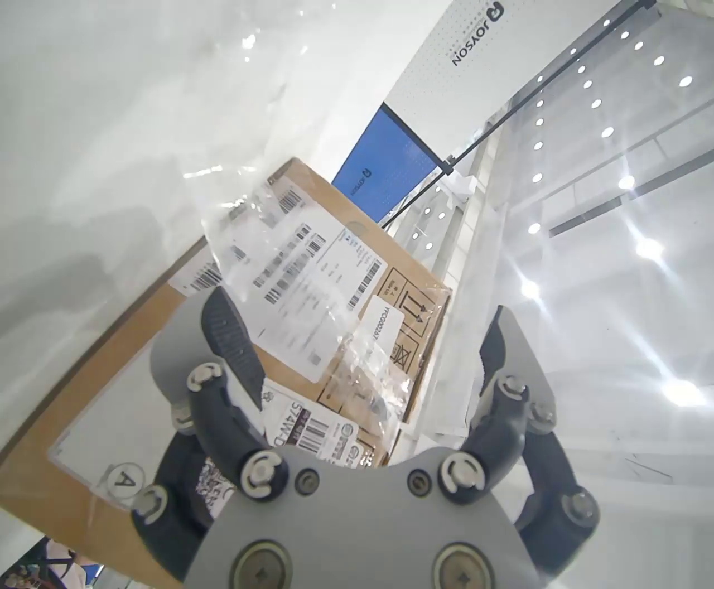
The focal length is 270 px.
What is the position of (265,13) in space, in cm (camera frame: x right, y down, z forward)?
(-2.9, -8.1, 7.1)

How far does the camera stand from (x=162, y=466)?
7.2 centimetres

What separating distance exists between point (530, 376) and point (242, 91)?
0.139 metres

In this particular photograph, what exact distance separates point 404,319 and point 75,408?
0.579ft

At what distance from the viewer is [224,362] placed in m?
0.081

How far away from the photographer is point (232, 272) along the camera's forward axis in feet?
0.488

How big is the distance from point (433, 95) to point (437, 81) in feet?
0.299

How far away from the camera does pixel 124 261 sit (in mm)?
97

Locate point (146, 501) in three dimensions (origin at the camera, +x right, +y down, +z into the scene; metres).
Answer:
(-0.055, 0.053, 0.063)

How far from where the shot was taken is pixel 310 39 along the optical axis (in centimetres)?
10.1

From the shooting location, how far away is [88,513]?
92 mm

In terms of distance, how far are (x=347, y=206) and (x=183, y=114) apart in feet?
0.428

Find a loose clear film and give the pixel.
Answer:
[246,224]

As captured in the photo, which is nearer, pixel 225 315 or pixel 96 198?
pixel 96 198

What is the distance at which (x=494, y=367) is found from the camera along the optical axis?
0.097 m

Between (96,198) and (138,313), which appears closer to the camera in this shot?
(96,198)

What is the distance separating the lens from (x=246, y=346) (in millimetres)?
104

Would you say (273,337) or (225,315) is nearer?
(225,315)
